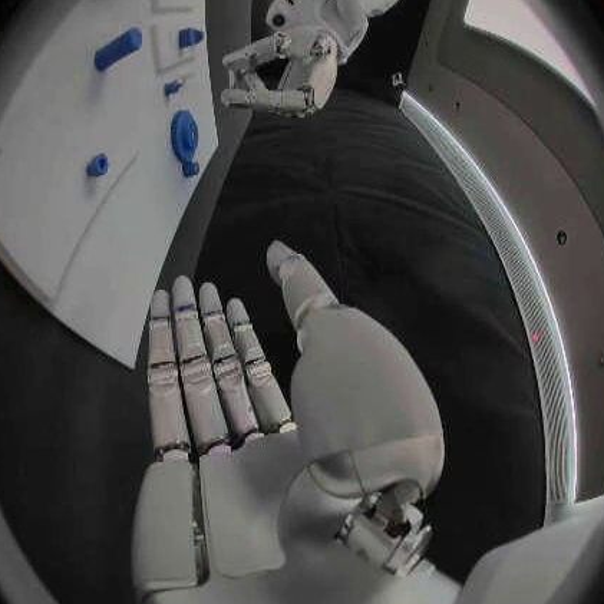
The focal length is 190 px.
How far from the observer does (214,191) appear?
15.13 inches

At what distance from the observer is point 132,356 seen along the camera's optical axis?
0.147 metres

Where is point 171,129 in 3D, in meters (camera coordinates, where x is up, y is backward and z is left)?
(0.181, -0.175, 0.165)

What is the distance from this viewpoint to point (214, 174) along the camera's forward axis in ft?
1.218

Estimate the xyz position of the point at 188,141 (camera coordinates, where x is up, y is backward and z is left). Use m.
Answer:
(0.180, -0.203, 0.153)

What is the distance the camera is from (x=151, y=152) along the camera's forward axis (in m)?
0.150

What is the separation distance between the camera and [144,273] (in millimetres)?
169

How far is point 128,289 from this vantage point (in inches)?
5.63

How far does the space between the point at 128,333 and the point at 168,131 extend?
0.201 metres

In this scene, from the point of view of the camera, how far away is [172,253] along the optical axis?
24.4cm

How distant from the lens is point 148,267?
0.175 meters

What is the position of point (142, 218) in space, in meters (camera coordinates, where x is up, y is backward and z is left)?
(0.075, -0.156, 0.170)

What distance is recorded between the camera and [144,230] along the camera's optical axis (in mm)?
161
